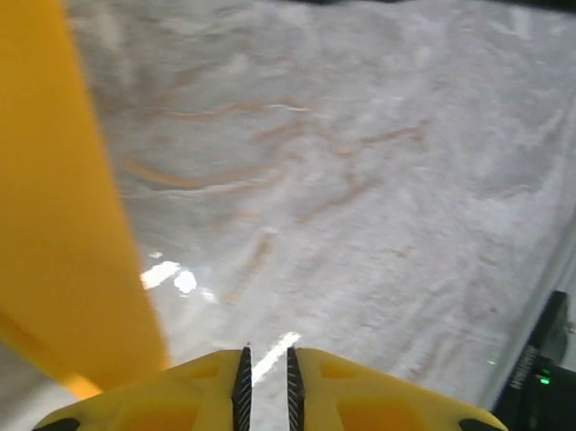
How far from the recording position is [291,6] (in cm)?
13.1

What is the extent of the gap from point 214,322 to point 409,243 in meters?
0.107

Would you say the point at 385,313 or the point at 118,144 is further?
the point at 385,313

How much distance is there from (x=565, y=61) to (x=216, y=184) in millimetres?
344

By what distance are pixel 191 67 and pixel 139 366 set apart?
7.3 centimetres

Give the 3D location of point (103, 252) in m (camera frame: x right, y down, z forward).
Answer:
(-0.040, 0.008, 0.099)

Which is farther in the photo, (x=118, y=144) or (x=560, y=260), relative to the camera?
(x=560, y=260)

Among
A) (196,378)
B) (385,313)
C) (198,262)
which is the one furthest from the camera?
(385,313)

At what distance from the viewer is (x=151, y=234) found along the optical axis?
107 mm

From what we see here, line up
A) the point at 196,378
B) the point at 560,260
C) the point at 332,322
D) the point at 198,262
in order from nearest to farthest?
1. the point at 196,378
2. the point at 198,262
3. the point at 332,322
4. the point at 560,260

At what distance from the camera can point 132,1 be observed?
96 millimetres

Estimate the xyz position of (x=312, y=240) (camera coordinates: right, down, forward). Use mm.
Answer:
(8, 8, 153)

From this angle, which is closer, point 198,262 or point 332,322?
point 198,262

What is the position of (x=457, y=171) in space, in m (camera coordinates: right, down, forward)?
(0.083, -0.022, 0.231)

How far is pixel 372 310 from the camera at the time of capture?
0.187 metres

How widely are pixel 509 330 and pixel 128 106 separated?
0.317 metres

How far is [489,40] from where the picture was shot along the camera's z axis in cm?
24.0

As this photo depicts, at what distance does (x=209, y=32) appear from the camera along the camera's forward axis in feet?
0.365

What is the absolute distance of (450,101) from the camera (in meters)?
0.215

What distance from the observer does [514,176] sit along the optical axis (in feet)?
0.971

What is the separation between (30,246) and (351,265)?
0.113 meters

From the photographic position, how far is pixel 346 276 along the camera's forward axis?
0.559 feet

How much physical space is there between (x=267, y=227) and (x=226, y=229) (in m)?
0.016
